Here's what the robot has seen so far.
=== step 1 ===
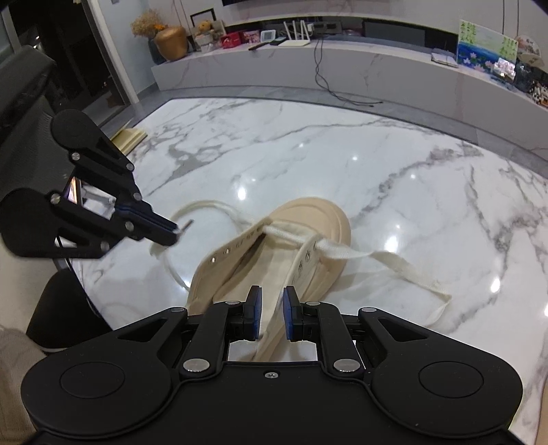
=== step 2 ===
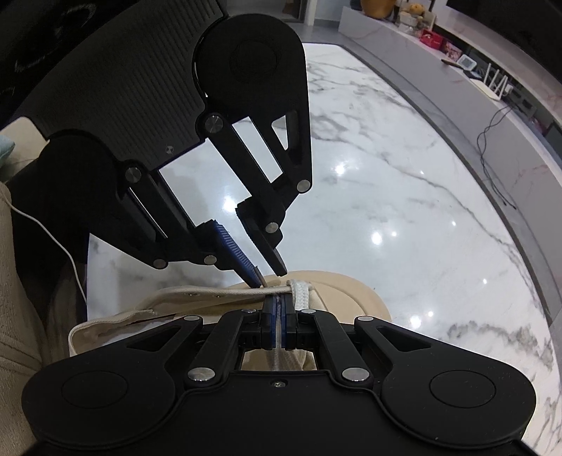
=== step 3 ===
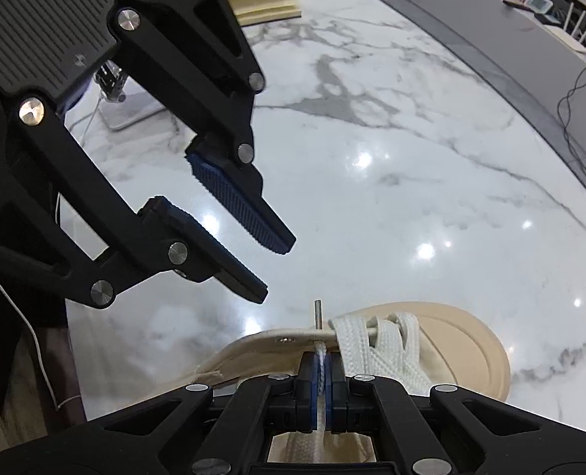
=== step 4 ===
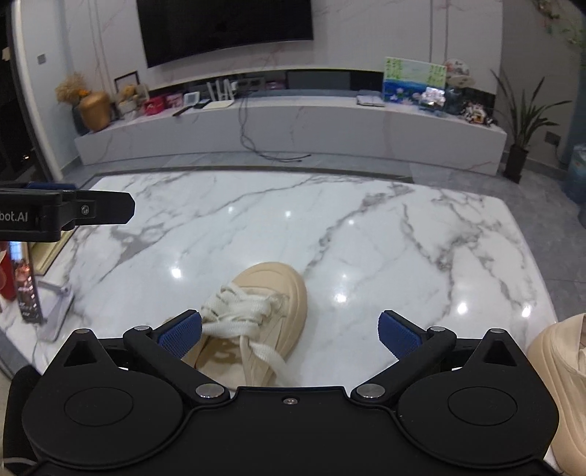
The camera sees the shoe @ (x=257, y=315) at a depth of 24.9 cm.
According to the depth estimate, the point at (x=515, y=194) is 121.2 cm from the camera.
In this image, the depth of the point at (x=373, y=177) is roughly 136.8 cm.
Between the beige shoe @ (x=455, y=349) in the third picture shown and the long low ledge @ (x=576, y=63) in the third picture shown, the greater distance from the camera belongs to the long low ledge.
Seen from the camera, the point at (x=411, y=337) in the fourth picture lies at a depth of 10.4 cm.
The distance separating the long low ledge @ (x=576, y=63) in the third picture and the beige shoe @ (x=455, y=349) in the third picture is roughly 151.3 cm.
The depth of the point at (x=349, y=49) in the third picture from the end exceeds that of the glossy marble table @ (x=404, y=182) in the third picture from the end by 139.0 cm.
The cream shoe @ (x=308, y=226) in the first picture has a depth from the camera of 24.9 cm.
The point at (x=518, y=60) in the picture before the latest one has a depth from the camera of 130.7 cm.
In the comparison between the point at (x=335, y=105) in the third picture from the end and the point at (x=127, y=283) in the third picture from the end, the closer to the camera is the point at (x=127, y=283) in the third picture from the end.
